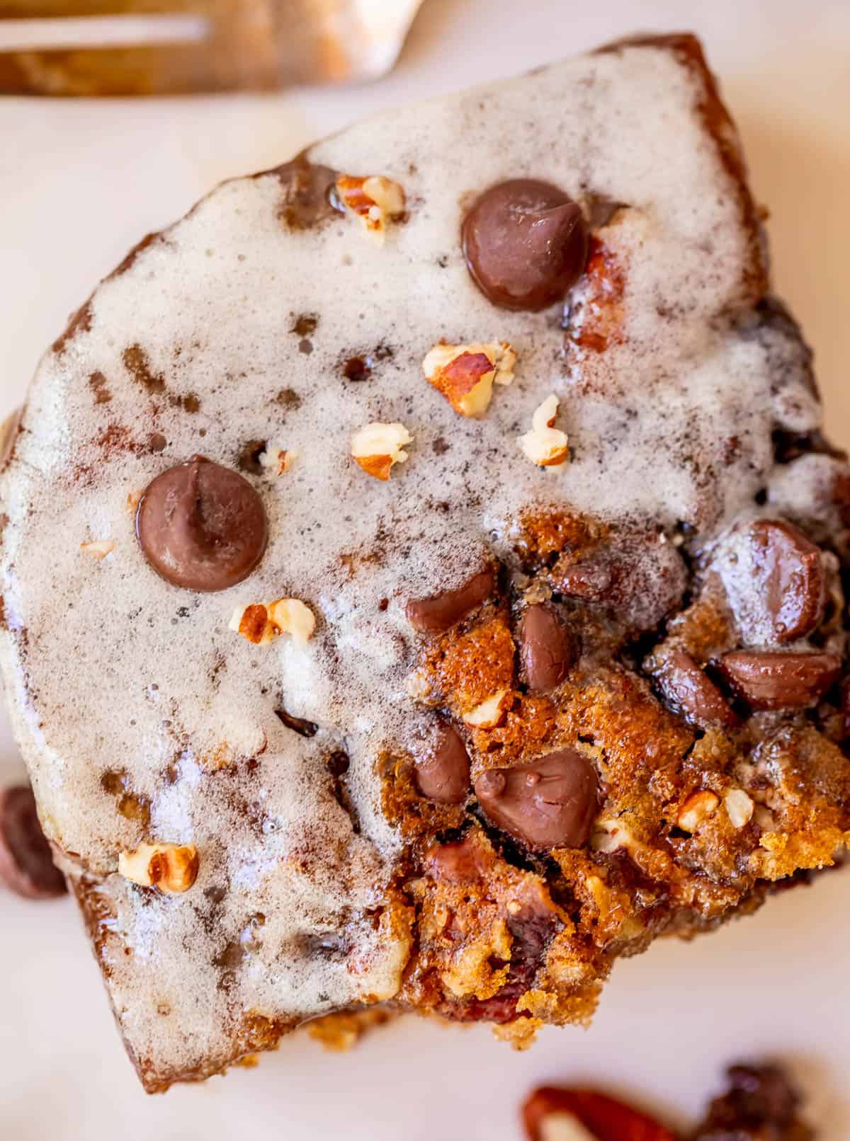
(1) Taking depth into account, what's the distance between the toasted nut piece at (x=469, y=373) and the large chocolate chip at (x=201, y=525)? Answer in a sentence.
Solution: The estimated distance from the large chocolate chip at (x=201, y=525) to the toasted nut piece at (x=469, y=373) is 0.026 metres.
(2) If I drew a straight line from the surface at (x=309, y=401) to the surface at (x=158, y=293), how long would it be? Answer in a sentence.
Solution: A string stretched from the surface at (x=309, y=401) to the surface at (x=158, y=293) would measure 0.016 metres.
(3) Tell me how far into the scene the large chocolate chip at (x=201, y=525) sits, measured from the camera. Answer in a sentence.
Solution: Along the camera's viewing axis, the large chocolate chip at (x=201, y=525) is 0.137 metres out.
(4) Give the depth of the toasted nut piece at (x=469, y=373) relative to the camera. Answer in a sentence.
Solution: The z-distance from the camera to the toasted nut piece at (x=469, y=373) is 0.142 metres.
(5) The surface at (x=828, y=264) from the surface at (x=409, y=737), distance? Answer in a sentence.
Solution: The real-world distance between the surface at (x=828, y=264) and the surface at (x=409, y=737) is approximately 0.073 metres.
